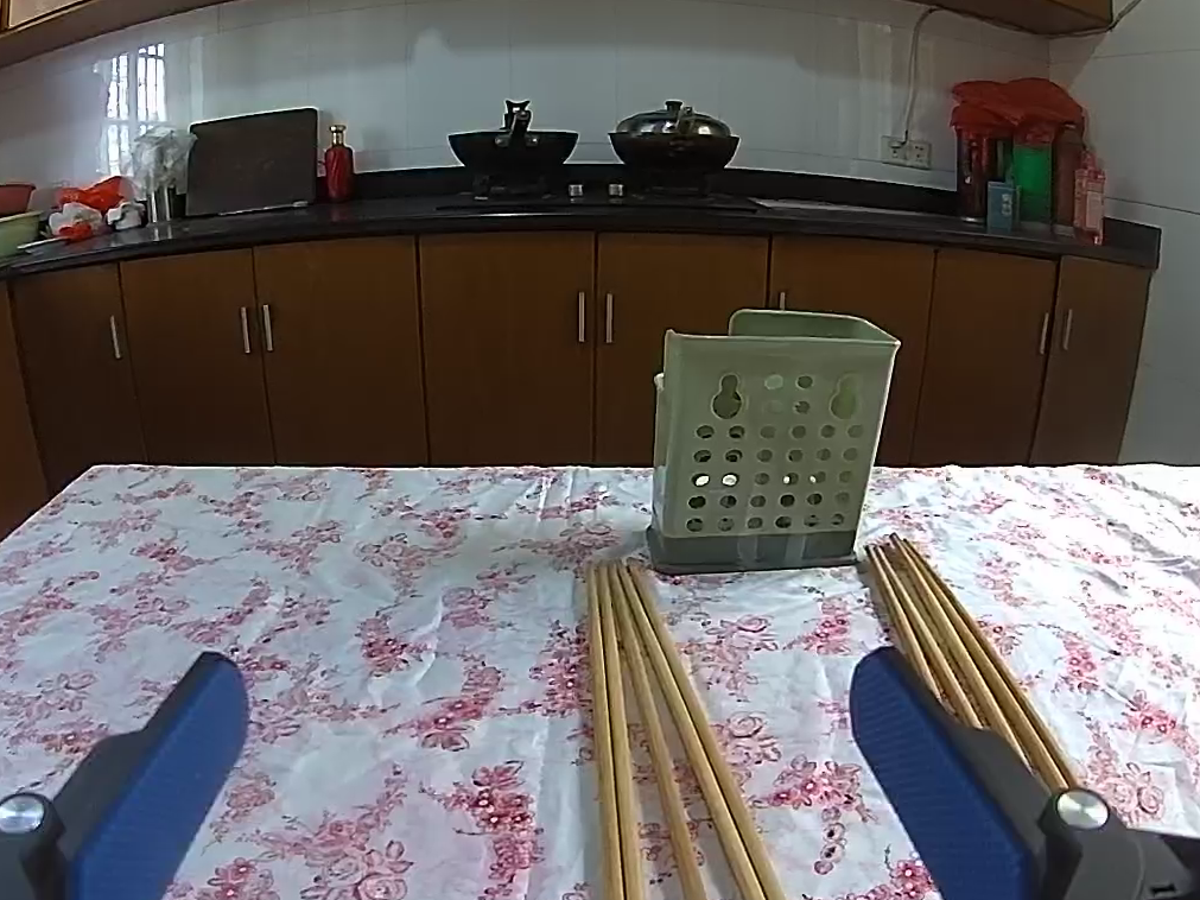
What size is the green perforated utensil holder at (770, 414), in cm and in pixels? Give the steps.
True span ≈ 15.4 cm
Edges: (766, 567), (780, 311)
Apparent span = sqrt((780 - 766)^2 + (567 - 311)^2) = 256 px
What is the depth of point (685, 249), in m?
1.487
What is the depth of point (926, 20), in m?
1.740
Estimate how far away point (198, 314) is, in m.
1.530
